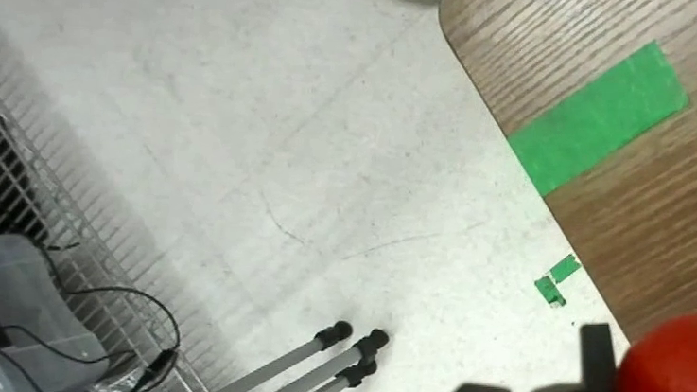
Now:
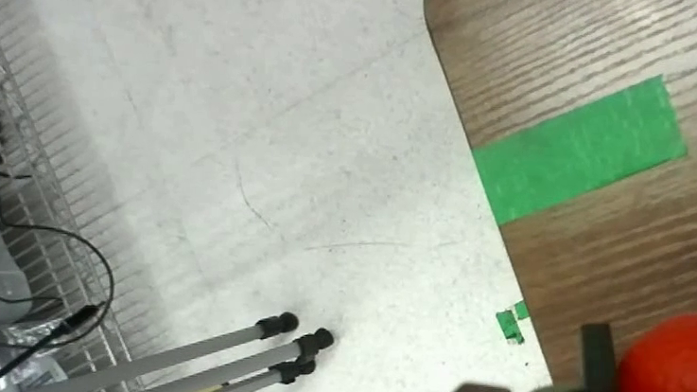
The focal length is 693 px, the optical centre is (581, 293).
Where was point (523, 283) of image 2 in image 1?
[573, 241]
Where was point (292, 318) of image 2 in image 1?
[346, 325]
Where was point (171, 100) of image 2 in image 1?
[187, 145]
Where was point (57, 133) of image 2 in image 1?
[90, 198]
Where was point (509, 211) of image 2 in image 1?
[549, 183]
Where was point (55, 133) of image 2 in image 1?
[89, 198]
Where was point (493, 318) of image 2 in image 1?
[532, 287]
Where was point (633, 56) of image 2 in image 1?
[628, 28]
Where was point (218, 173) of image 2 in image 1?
[247, 205]
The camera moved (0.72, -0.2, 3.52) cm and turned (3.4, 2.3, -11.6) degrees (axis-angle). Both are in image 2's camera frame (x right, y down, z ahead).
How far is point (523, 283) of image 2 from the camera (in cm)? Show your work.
In image 1: (573, 241)
Lens distortion: small
Corrected for the turn = (573, 241) rotated by (-3.4, -2.3, 11.6) degrees = (552, 279)
Parallax in x = 552 − 523 = 29 px
Pixels from centre = 552 − 581 = -29 px
Depth = (focal length × move right − pixels from centre × move ahead) ÷ parallax = (693 × 0.72 − (-29) × 3.52) ÷ 29 = (498.96 − (-102.08)) ÷ 29 = 601.04 ÷ 29 = 20.7 cm
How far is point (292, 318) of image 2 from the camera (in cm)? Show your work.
In image 1: (346, 325)
Lens distortion: small
Corrected for the turn = (346, 325) rotated by (-3.4, -2.3, 11.6) degrees = (308, 315)
Parallax in x = 308 − 292 = 16 px
Pixels from centre = 308 − 581 = -273 px
Depth = (focal length × move right − pixels from centre × move ahead) ÷ parallax = (693 × 0.72 − (-273) × 3.52) ÷ 16 = (498.96 − (-960.96)) ÷ 16 = 1459.92 ÷ 16 = 91.2 cm
